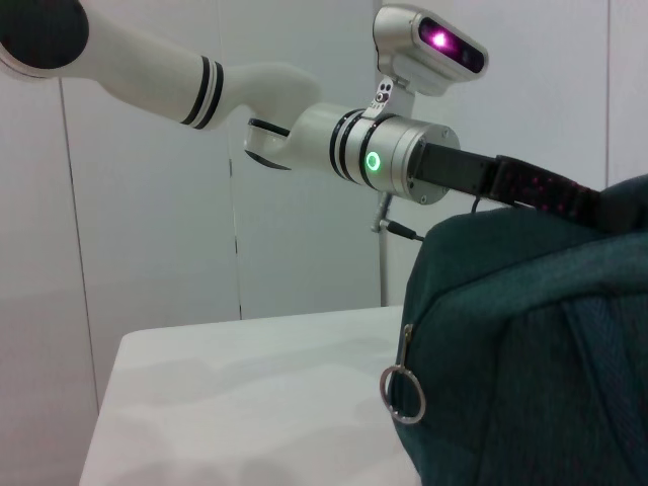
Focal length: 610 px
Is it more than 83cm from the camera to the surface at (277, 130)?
Nope

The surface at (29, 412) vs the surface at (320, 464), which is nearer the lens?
The surface at (320, 464).

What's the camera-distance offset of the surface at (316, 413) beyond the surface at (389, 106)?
The surface at (316, 413) is 7.4cm farther back.

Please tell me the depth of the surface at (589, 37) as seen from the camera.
74.5cm from the camera.

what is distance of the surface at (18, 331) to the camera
It's 160.8cm away.

